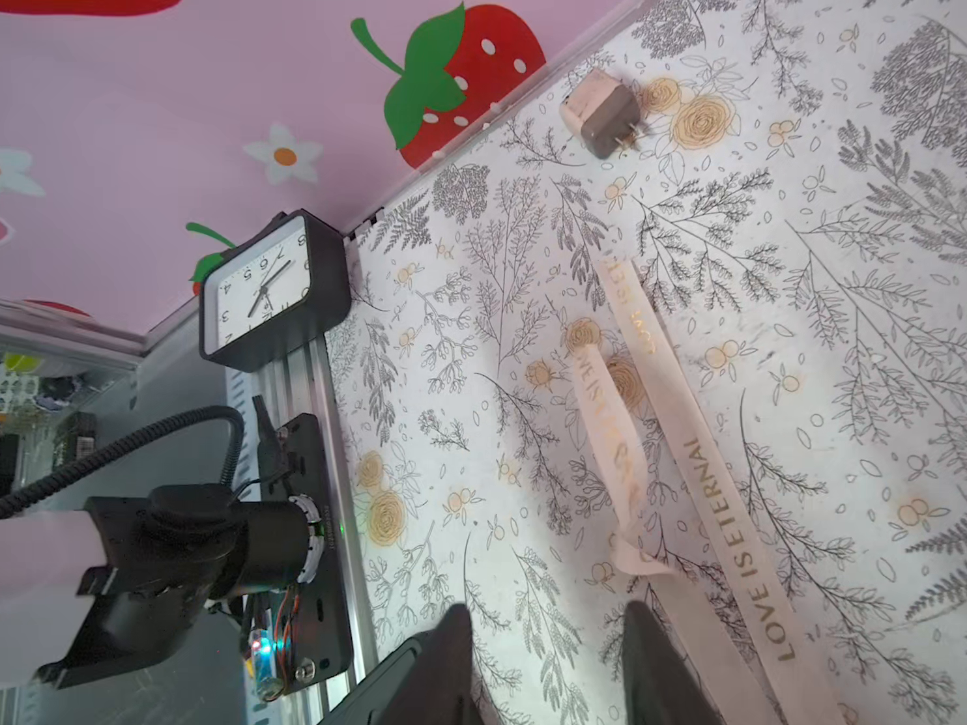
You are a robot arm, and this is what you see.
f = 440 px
[request] In a left-right flipped copy of this picture, which side would the clock near column 267, row 290 be on relative to the ribbon near column 726, row 486, left or right?
[reply] right
[request] From the camera's view, to catch the clock near column 267, row 290 before it topples sideways into the ribbon near column 726, row 486, put the support on its left or right side?
[reply] right
[request] Would `dist(the ribbon near column 726, row 486) > dist(the clock near column 267, row 290)` evaluate to true, with dist measured from the camera?
[reply] no
[request] Does `assert z(the clock near column 267, row 290) >= z(the ribbon near column 726, row 486)` pass, with z the distance along the camera's optical axis?
[reply] yes
